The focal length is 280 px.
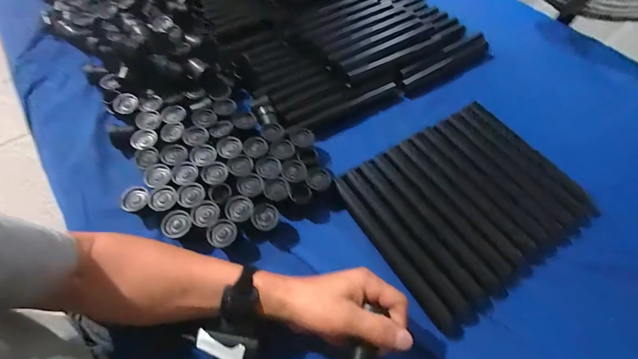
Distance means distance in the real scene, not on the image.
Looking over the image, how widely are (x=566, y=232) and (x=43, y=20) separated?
38.38 inches

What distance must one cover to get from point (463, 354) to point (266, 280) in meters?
0.24

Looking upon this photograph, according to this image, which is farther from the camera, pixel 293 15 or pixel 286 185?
pixel 293 15

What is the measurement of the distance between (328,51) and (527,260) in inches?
18.07

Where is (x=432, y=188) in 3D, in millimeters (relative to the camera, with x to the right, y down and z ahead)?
(172, 14, 421)

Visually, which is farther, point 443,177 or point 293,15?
point 293,15

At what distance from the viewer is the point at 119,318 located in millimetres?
296

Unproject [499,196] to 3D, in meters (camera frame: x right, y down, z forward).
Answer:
(0.272, 0.026, 0.418)

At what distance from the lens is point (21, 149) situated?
1.35 meters

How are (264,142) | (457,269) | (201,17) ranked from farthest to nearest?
(201,17)
(264,142)
(457,269)

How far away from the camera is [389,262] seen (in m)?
0.36

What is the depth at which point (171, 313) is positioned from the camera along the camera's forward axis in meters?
0.29

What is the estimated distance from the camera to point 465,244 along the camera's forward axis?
1.271ft

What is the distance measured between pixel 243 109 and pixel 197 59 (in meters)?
0.11

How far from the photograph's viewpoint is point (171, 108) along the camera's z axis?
446 millimetres

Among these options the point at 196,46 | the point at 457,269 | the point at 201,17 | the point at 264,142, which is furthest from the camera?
the point at 201,17

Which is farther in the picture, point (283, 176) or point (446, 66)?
point (446, 66)

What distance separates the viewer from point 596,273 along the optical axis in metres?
0.36

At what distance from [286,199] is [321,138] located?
129mm

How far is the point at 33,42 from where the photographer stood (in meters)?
0.58

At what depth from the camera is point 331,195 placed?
0.39 metres

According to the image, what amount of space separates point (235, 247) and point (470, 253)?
1.052 ft

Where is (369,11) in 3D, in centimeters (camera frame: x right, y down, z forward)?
(10.5, -34.8, 57.6)
